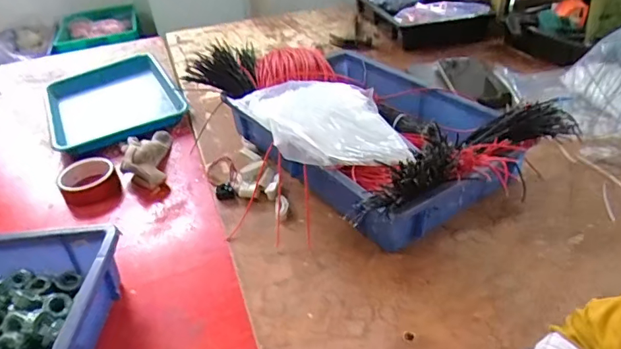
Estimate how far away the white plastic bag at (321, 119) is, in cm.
68.1
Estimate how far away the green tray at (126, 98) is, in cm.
97.9
